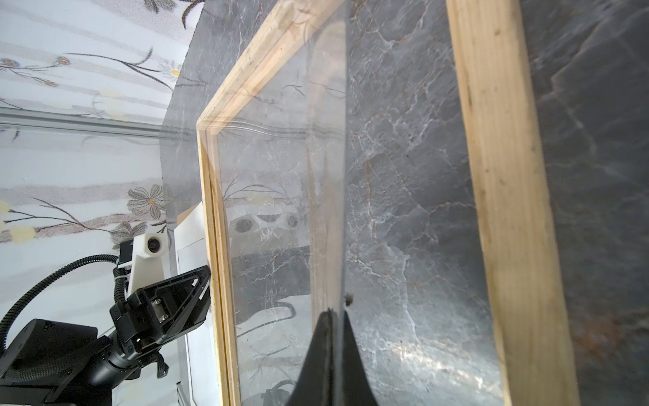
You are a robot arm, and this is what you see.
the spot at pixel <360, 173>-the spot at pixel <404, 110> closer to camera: the spot at pixel <404, 110>
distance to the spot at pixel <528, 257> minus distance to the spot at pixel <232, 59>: -7.1 inches
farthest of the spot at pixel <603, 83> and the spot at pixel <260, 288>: the spot at pixel <260, 288>
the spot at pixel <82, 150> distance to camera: 24.5 inches
